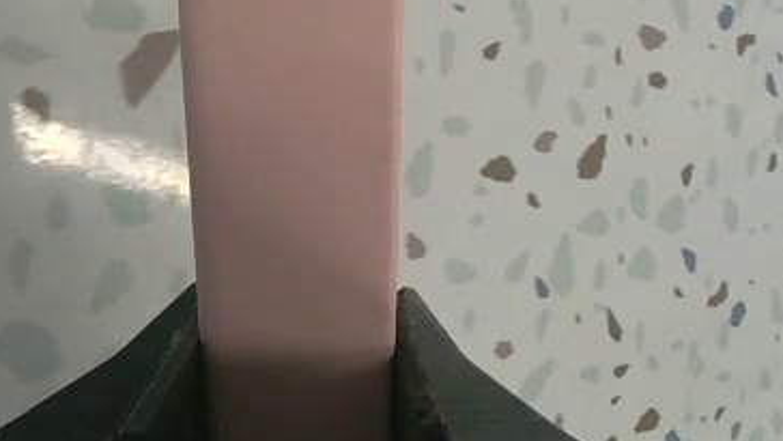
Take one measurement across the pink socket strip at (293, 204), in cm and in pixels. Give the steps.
True span ≈ 2.6 cm
Opposite edges: (194, 204), (394, 204)
Span in the image = 394 - 194 = 200 px
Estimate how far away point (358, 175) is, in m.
0.11
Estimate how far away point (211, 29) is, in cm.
10.2
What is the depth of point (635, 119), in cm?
38.9
